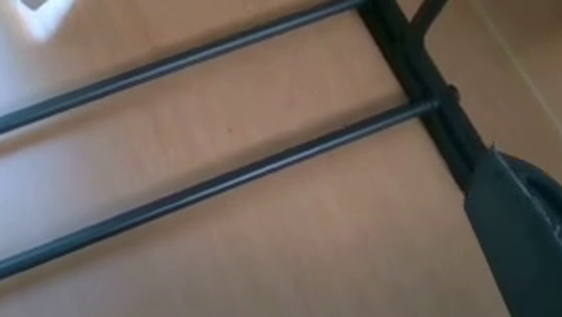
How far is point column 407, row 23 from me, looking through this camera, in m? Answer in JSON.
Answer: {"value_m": 0.849}
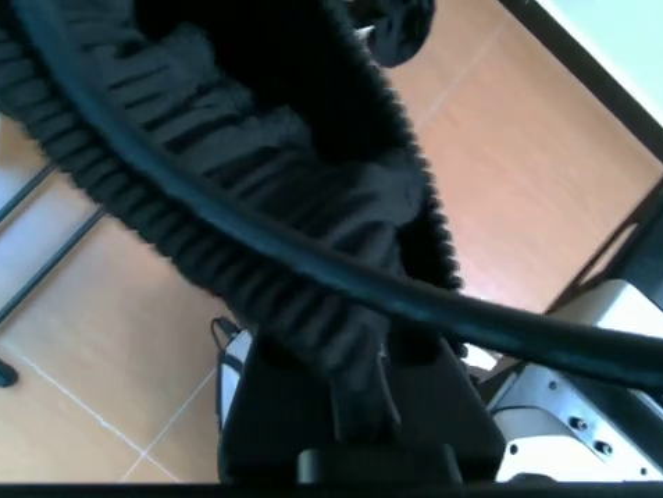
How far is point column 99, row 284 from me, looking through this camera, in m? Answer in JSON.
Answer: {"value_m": 1.071}
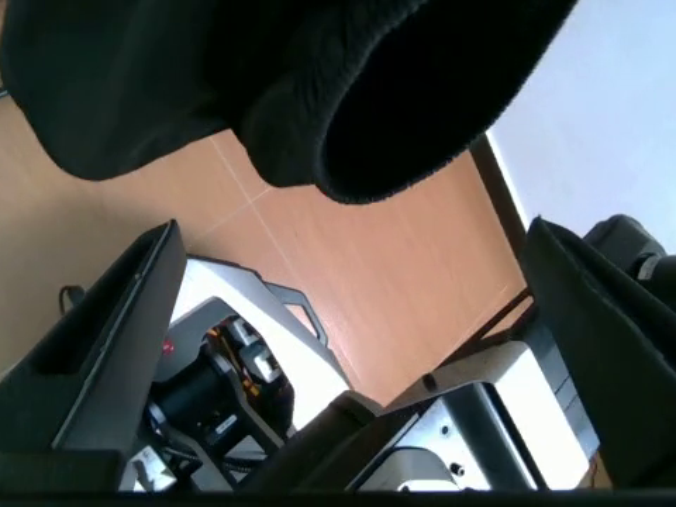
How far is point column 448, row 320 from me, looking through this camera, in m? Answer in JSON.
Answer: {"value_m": 1.585}
